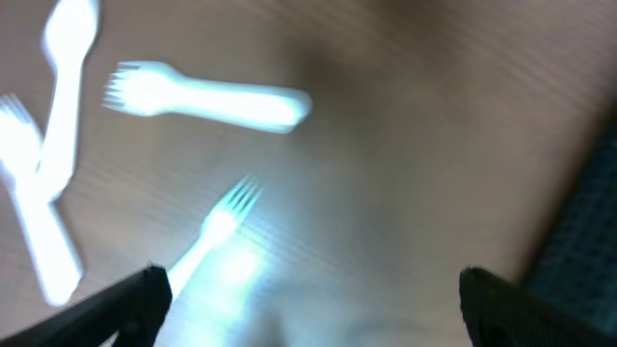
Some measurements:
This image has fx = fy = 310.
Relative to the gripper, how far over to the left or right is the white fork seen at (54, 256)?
Left 21.9 centimetres.
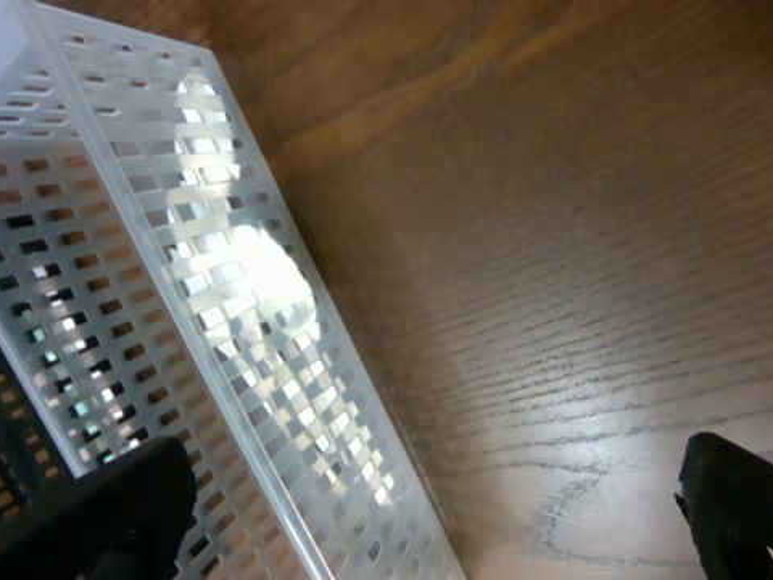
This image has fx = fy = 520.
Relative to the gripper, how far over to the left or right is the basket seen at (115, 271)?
Left 17.1 centimetres.
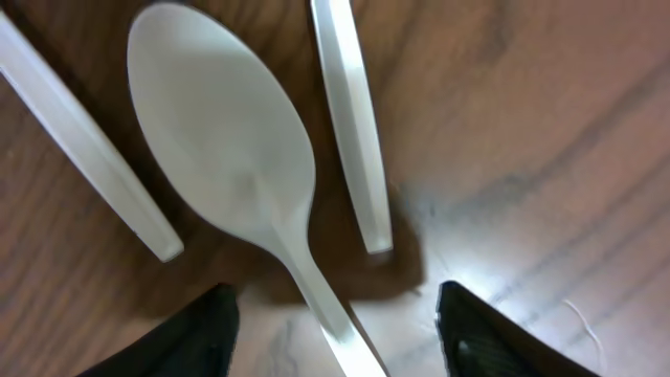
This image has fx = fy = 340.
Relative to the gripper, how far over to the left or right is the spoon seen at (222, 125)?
Left 2.9 centimetres.
